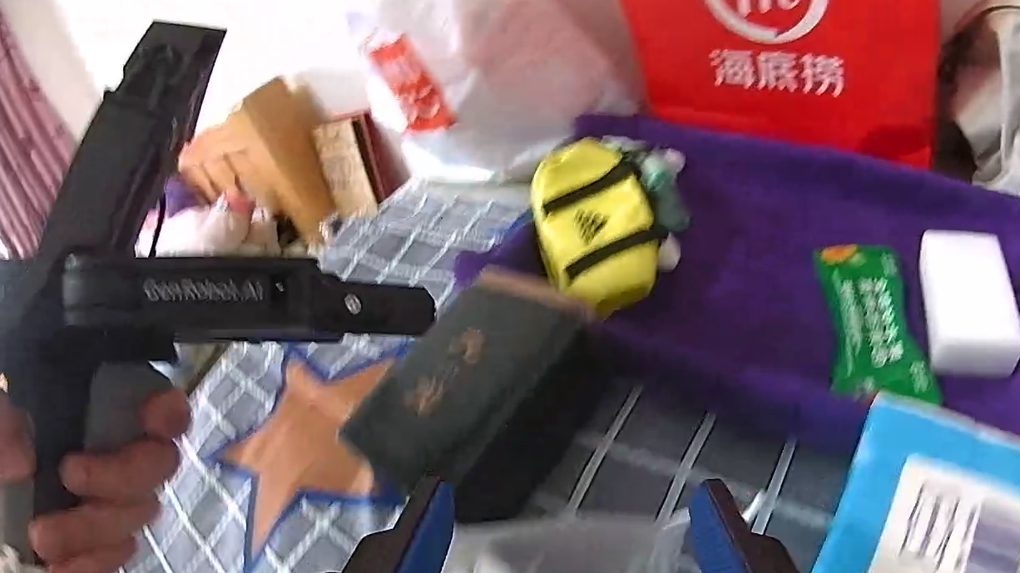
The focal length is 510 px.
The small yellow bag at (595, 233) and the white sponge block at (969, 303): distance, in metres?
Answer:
0.213 m
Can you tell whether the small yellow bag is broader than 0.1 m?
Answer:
nope
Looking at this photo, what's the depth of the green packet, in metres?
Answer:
0.242 m
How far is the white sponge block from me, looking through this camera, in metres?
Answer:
0.200 m
